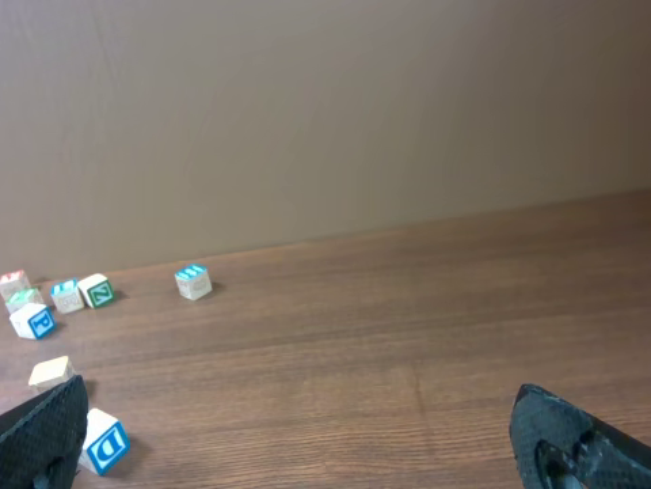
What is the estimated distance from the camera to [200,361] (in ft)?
1.35

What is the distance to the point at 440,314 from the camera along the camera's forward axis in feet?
1.43

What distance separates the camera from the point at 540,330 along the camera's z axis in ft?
1.30

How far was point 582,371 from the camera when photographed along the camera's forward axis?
347 mm

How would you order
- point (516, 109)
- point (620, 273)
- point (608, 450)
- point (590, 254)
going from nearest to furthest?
point (608, 450) < point (620, 273) < point (590, 254) < point (516, 109)

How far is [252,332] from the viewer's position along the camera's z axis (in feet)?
1.47

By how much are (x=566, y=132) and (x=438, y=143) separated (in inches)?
6.72

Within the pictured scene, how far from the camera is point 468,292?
0.46m

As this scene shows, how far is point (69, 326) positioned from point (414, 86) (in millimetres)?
511

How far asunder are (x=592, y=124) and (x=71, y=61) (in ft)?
2.20

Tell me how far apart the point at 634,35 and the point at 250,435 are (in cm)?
63.2

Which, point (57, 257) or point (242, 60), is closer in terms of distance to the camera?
point (242, 60)

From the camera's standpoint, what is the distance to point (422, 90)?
563 millimetres

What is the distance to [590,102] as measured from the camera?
0.59m

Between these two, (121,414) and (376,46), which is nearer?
(121,414)

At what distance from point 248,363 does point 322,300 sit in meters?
0.12

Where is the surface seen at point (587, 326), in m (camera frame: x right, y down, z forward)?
(0.227, 0.071, 0.394)

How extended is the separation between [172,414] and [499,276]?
1.163 ft

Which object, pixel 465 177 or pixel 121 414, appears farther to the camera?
pixel 465 177

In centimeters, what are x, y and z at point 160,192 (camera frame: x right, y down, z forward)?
(-22.7, -7.2, 59.1)

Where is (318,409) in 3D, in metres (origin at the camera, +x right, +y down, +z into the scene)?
(-0.006, 0.129, 0.344)

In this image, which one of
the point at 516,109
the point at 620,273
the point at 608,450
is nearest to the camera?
the point at 608,450

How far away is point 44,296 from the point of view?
578 millimetres
